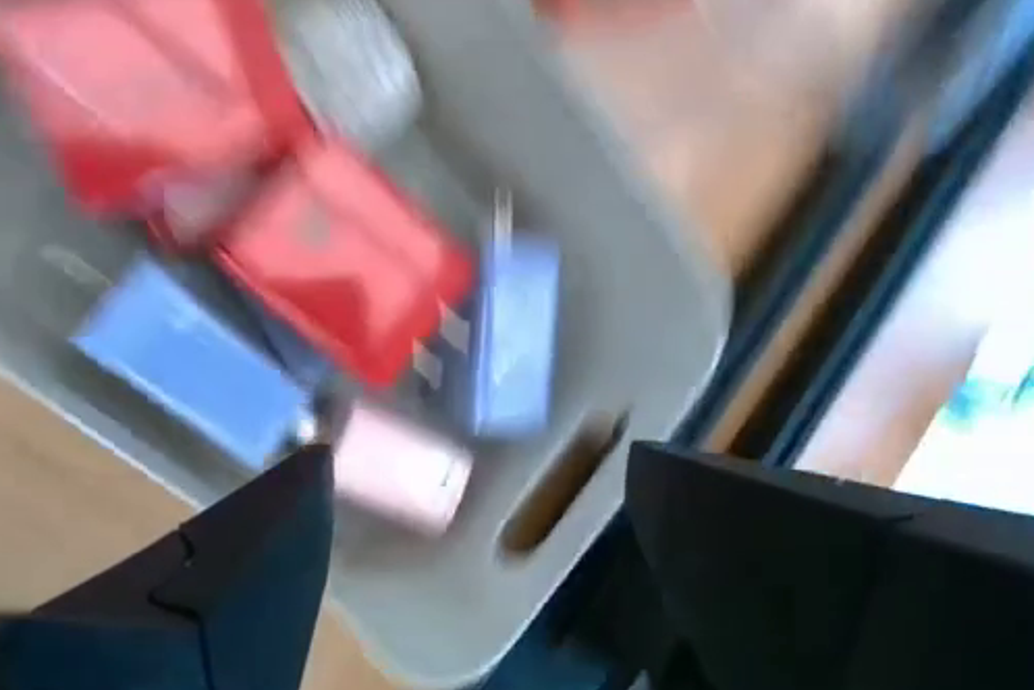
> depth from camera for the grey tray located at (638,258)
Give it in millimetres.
201 mm
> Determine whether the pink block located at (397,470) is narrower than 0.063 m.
Yes
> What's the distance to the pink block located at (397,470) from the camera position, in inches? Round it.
8 in
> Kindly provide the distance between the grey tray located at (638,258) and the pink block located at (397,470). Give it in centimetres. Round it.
10 cm
